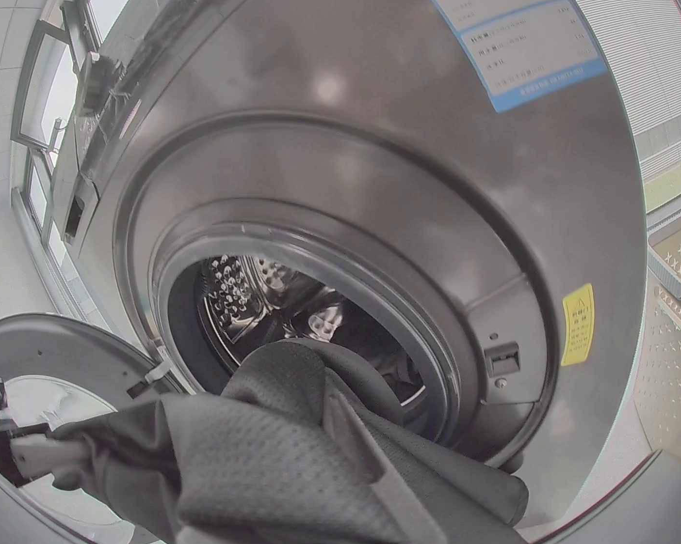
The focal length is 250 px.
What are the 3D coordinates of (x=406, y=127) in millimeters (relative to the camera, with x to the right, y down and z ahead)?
(31, -63, 100)

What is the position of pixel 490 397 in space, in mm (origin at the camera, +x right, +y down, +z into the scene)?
(109, 91, 160)

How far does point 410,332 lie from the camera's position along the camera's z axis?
15.2 cm

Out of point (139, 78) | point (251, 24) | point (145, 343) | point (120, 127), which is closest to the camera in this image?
point (251, 24)

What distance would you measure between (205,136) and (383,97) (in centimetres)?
10.7

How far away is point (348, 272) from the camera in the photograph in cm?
14.5

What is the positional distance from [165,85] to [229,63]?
2.16 inches

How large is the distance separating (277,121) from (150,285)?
0.230 metres

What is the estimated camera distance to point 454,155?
10.0cm

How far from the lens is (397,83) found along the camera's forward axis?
0.091 meters

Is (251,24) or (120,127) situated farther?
(120,127)

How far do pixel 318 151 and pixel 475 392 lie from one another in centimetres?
18.7

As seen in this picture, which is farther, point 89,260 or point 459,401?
point 89,260

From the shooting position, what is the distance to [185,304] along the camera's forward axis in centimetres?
26.2

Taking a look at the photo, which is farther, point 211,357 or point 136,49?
point 211,357

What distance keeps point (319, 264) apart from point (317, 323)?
1.480ft

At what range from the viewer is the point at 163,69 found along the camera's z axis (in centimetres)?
10.5

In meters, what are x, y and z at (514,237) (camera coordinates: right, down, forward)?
(0.084, -0.015, 0.109)

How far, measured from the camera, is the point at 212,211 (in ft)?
0.524

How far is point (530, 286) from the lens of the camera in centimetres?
11.7

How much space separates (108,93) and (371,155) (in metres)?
0.211

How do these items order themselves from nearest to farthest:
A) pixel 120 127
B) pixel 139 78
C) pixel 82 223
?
pixel 139 78, pixel 120 127, pixel 82 223

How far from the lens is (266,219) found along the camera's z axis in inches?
5.86
